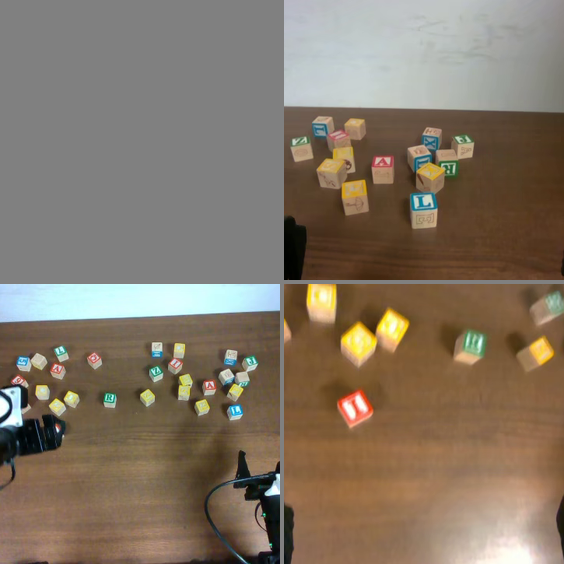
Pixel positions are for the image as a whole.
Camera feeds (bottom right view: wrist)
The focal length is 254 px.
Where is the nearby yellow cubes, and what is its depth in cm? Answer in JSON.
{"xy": [358, 344], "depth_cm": 29.3}
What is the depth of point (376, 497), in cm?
30.6
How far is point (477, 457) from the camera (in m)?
0.348
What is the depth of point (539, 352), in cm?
36.1
